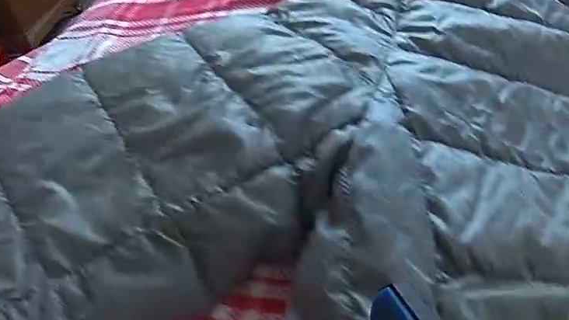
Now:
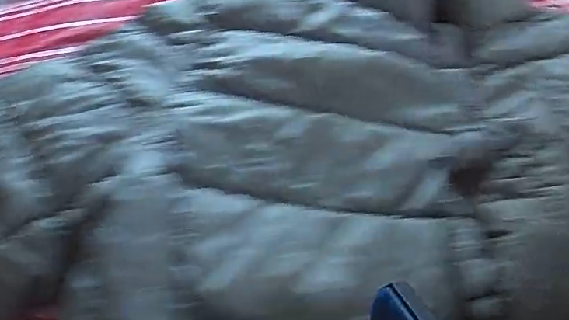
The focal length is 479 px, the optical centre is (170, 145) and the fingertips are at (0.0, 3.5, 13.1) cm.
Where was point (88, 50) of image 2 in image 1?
[278, 9]
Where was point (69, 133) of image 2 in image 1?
[292, 82]
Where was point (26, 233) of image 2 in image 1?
[257, 181]
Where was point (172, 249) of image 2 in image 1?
[426, 198]
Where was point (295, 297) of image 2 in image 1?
[543, 249]
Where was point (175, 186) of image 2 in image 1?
[412, 139]
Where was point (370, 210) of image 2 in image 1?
out of view
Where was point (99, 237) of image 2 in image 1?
[355, 183]
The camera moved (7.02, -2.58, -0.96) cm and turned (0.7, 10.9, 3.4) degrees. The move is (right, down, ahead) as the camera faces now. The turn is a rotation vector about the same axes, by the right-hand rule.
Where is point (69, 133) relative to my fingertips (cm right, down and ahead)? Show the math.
In image 1: (292, 82)
Lens distortion: small
With the camera's turn undone = (292, 82) rotated by (-0.7, -10.9, -3.4) degrees = (195, 85)
Parallax in x = 195 - 69 = 126 px
Pixels from centre = 195 - 170 = 25 px
Depth = (focal length · move right - pixels from centre · move ahead) / parallax = (479 · 7.02 - 25 · (-0.96)) / 126 = (3362.58 - (-24)) / 126 = 3386.58 / 126 = 26.9 cm
Right of the camera ≈ -5.8 cm
Down from the camera ≈ -0.7 cm
From the fingertips = (right, down, depth) - fingertips = (-5.8, -0.7, 26.9) - (0.0, 3.5, 13.1) = (-5.8, -4.2, 13.8) cm
Between the fingers? no
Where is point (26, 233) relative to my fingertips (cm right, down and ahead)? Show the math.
In image 1: (257, 181)
Lens distortion: small
With the camera's turn undone = (257, 181) rotated by (-0.7, -10.9, -3.4) degrees = (167, 184)
Parallax in x = 167 - 26 = 141 px
Pixels from centre = 167 - 170 = -3 px
Depth = (focal length · move right - pixels from centre · move ahead) / parallax = (479 · 7.02 - (-3) · (-0.96)) / 141 = (3362.58 - 2.88) / 141 = 3359.7 / 141 = 23.8 cm
Right of the camera ≈ -7.5 cm
Down from the camera ≈ 4.6 cm
From the fingertips = (right, down, depth) - fingertips = (-7.5, 4.6, 23.8) - (0.0, 3.5, 13.1) = (-7.5, 1.1, 10.7) cm
Between the fingers? no
